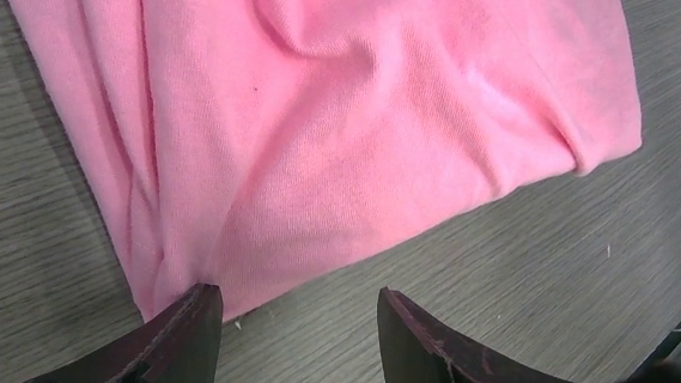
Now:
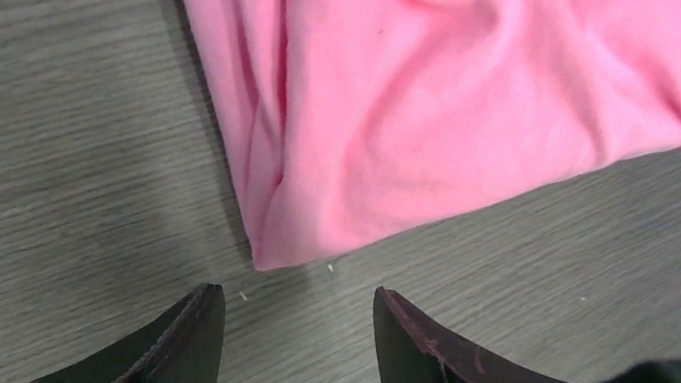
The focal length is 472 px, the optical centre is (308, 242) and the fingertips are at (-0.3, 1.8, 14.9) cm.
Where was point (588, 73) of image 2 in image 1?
[473, 114]
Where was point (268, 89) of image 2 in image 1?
[140, 156]
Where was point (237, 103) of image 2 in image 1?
[109, 169]
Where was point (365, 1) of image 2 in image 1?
[239, 56]
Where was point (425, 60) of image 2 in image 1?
[306, 112]
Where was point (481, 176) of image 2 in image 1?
[377, 222]
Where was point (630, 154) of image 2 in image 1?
[525, 183]
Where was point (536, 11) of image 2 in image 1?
[415, 56]
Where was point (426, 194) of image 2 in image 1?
[321, 246]
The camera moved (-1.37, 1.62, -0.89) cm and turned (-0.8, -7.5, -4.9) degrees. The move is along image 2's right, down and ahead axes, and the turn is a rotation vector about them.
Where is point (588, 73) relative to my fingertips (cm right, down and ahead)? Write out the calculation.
In image 1: (473, 114)
Lens distortion: small
Corrected for the turn = (473, 114) rotated by (0.8, 7.5, 4.9) degrees = (558, 117)
Parallax in y = 117 - 73 = 44 px
Pixels from centre = 117 - 242 = -125 px
Depth = (focal length * move down - pixels from centre * move ahead) / parallax = (472 * 1.62 - (-125) * (-0.89)) / 44 = (764.64 - 111.25) / 44 = 653.39 / 44 = 14.8 cm
Right of the camera ≈ 8.9 cm
Down from the camera ≈ -5.4 cm
From the fingertips = (right, down, depth) - fingertips = (8.9, -5.4, 14.8) - (-0.3, 1.8, 14.9) = (9.2, -7.2, -0.1) cm
Between the fingers? no
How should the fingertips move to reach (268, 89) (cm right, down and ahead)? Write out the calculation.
In image 1: (140, 156)
Lens distortion: small
Corrected for the turn = (140, 156) rotated by (0.8, 7.5, 4.9) degrees = (214, 141)
Parallax in x = 214 - 268 = -54 px
Pixels from centre = 214 - 308 = -94 px
Depth = (focal length * move right - pixels from centre * move ahead) / parallax = (472 * (-1.37) - (-94) * (-0.89)) / (-54) = (-646.64 - 83.66) / (-54) = -730.3 / (-54) = 13.5 cm
Right of the camera = (x - centre x) * depth / focal length = (268 - 308) * 13.5 / 472 = -1.1 cm
Down from the camera = (y - centre y) * depth / focal length = (89 - 242) * 13.5 / 472 = -4.4 cm
From the fingertips = (right, down, depth) - fingertips = (-1.1, -4.4, 13.5) - (-0.3, 1.8, 14.9) = (-0.8, -6.2, -1.4) cm
Between the fingers? no
